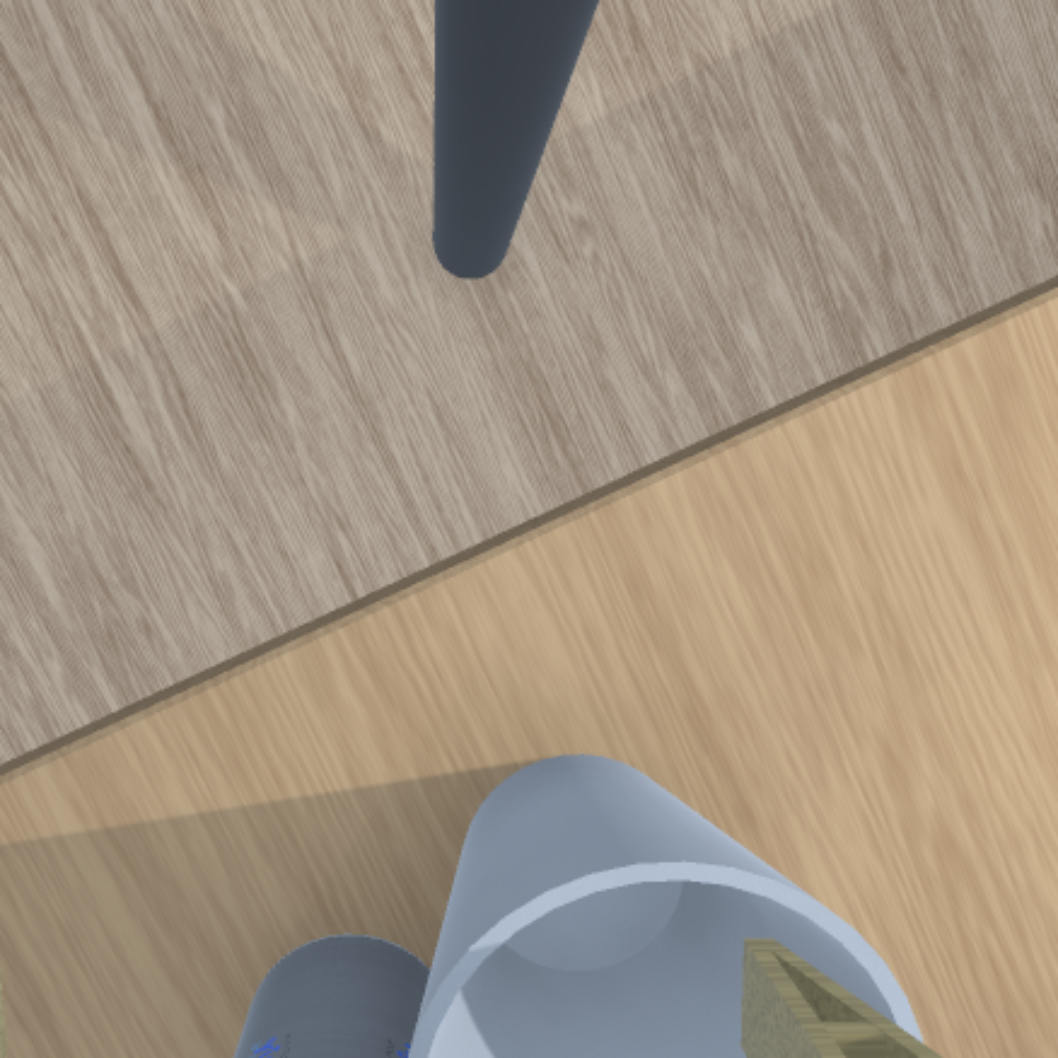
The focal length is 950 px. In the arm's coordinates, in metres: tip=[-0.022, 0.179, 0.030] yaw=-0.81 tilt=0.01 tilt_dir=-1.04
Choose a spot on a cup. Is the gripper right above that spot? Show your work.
Cup: pixel (607, 977)
Going straight down, the gripper lands at: (398, 755)
Error right in the image ~ 0.053 m
Error up in the image ~ -0.056 m
Image right, in the arm's axes = (cos(yaw), sin(yaw)) = (cos(-0.81), sin(-0.81)) = (0.689, -0.724)
Image up, in the arm's axes = (-sin(yaw), cos(yaw)) = (0.724, 0.689)
Move = error right * image right + error up * image up = 0.053 * (0.689, -0.724) + (-0.056) * (0.724, 0.689) = (-0.004, -0.077) m
Target = tip + move = (-0.022, 0.179) + (-0.004, -0.077) = (-0.026, 0.102) m
Length of the move = sqrt((-0.004)**2 + (-0.077)**2) = 0.077 m
Lined up (within 0.02 m)? 0.077 >= 0.02, so no
